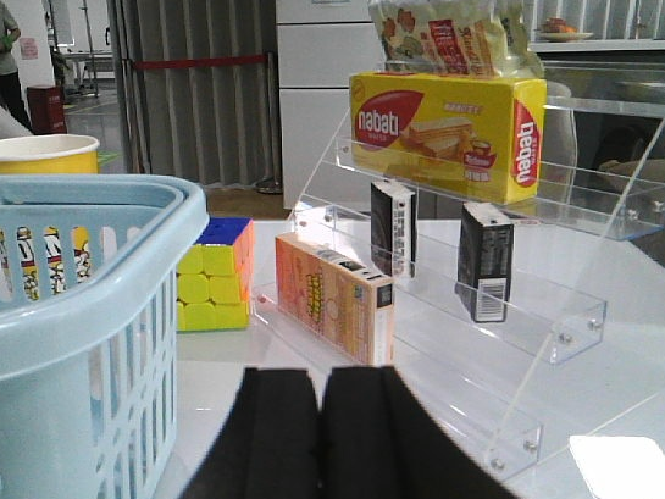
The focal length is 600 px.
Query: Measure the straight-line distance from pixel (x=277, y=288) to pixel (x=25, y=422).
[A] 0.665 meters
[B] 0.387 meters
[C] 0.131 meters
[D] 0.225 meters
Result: [B]
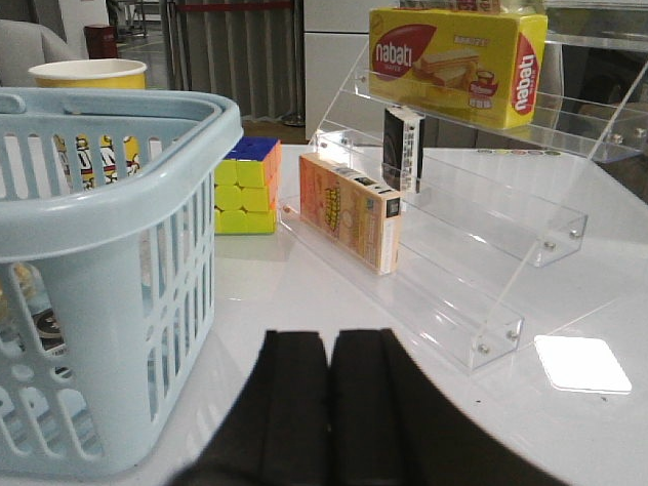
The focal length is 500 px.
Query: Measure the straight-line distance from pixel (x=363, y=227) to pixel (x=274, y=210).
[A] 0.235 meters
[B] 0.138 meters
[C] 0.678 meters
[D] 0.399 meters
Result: [B]
